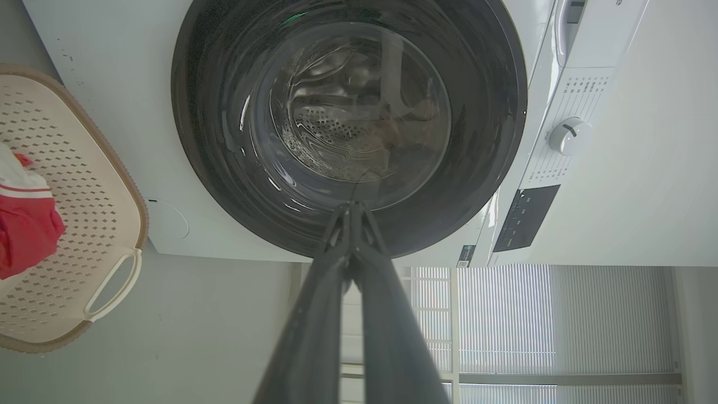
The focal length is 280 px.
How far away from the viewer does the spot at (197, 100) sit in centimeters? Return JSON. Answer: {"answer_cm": 38.9}
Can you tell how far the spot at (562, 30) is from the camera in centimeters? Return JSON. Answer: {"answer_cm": 34.2}
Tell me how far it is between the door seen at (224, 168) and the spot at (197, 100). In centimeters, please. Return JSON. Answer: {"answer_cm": 10.7}
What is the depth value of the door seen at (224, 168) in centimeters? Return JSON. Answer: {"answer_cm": 44.2}
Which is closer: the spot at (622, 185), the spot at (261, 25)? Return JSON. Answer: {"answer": "spot at (261, 25)"}
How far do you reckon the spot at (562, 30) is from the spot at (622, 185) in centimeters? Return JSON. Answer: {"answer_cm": 33.9}
